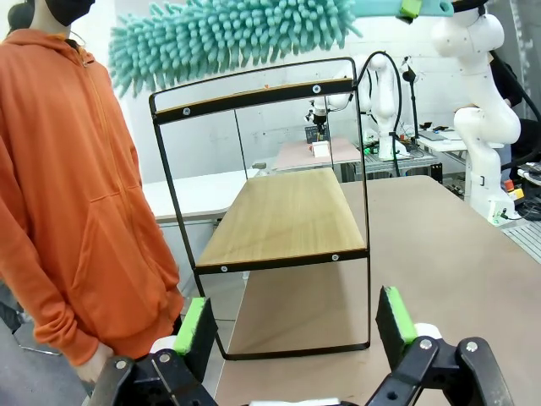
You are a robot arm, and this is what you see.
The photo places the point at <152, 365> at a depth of 9.5 cm.
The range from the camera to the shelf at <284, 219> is 43.6 cm.
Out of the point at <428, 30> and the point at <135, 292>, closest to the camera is the point at <135, 292>.
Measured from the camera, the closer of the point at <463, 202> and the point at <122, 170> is the point at <122, 170>.
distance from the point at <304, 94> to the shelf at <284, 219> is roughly 20.5 cm
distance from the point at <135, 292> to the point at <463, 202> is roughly 86.8 cm
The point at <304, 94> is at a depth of 27.2 cm.
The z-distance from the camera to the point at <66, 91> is 42.8 cm.
